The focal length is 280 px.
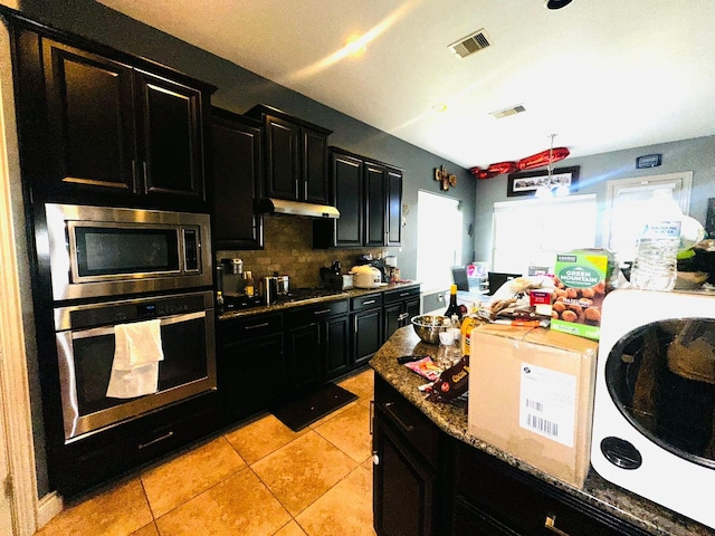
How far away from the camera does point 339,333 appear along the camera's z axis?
9.39 feet

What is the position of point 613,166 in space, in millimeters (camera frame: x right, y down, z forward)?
(4122, -1625, 4484)

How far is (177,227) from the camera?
1.78 metres

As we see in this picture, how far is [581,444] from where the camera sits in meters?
0.62

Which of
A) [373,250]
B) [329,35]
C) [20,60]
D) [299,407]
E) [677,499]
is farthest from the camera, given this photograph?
[373,250]

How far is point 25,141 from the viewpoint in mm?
1354

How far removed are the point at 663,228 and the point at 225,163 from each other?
7.85 feet

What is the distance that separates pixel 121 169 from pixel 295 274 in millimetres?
1725

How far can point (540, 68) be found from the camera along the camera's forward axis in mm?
2430

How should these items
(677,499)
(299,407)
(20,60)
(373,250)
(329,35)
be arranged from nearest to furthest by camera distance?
1. (677,499)
2. (20,60)
3. (329,35)
4. (299,407)
5. (373,250)

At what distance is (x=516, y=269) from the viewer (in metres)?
5.57

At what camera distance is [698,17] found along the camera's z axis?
185 cm

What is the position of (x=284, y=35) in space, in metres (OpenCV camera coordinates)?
(-0.55, -1.74, 2.08)

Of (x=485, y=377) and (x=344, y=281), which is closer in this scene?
(x=485, y=377)

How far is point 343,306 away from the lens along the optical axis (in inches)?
113

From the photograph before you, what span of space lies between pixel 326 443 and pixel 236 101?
294 cm

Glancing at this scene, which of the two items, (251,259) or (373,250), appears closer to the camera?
(251,259)

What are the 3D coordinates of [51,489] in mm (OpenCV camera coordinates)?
(-1641, 1191, 1498)

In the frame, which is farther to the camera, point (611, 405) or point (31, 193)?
point (31, 193)

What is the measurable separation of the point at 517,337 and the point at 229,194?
2.17 m

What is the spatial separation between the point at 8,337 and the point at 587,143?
20.6 feet

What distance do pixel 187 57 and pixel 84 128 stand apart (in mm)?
1178

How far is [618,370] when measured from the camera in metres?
0.62
